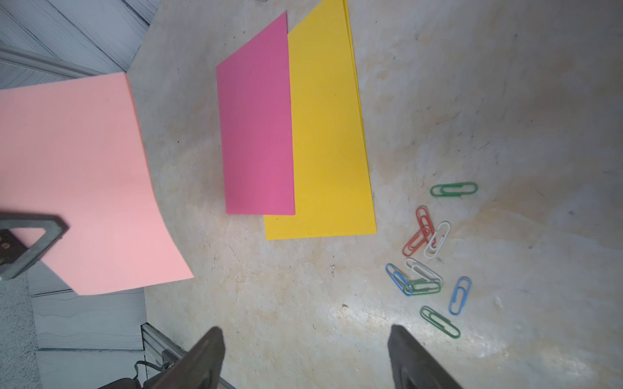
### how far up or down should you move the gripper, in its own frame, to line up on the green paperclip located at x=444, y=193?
up 2.5 centimeters

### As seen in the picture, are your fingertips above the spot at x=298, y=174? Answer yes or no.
no

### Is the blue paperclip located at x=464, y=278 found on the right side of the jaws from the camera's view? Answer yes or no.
yes

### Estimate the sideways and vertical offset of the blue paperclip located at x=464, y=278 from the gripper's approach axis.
right 11.0 centimeters / down 2.4 centimeters

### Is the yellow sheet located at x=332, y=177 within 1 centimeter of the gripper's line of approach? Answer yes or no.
no

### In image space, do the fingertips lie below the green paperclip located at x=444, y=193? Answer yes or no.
yes

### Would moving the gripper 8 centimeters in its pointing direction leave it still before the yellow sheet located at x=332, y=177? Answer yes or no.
yes

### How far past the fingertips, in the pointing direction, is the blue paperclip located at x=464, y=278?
5.6 centimeters

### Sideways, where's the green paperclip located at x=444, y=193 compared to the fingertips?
right 9.8 centimeters

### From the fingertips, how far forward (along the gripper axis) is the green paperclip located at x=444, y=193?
8.3 centimeters

